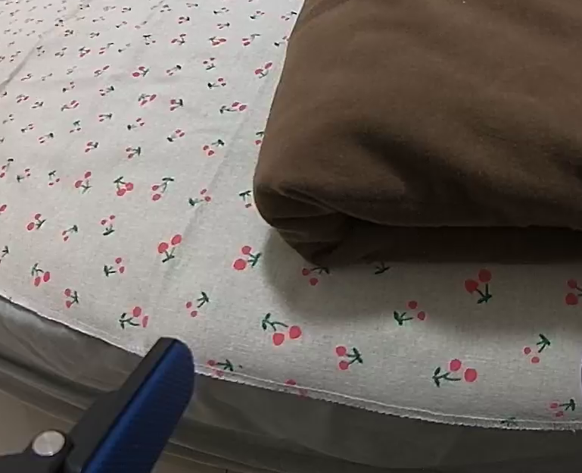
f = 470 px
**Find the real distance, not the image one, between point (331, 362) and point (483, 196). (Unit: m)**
They're about 0.096 m apart.

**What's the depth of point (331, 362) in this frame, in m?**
It's roughly 0.198 m from the lens.

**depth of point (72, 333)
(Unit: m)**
I'd estimate 0.238 m.

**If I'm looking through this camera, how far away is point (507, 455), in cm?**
Roughly 20.8 cm.

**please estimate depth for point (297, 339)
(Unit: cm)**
20.4 cm or so.

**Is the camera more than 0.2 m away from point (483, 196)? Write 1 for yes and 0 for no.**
0

